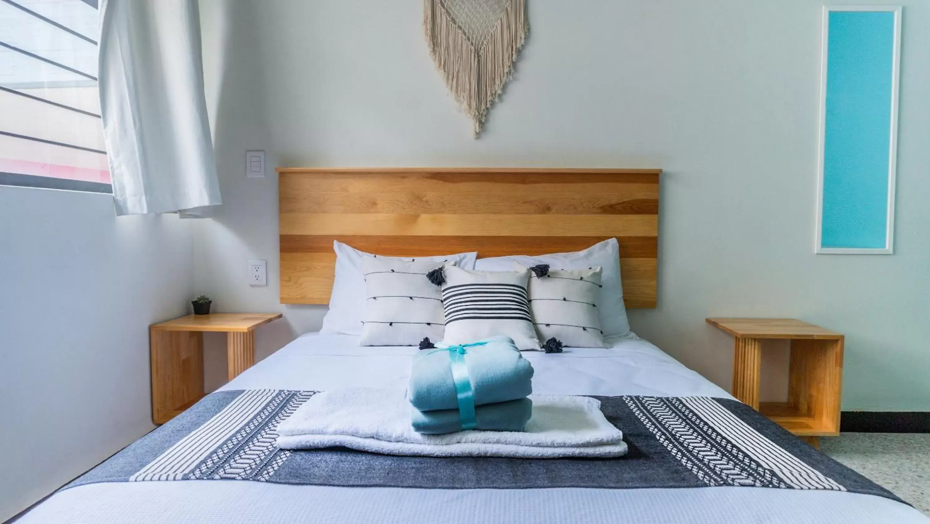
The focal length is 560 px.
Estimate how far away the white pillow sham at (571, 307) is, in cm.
207.6
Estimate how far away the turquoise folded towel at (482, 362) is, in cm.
105.7
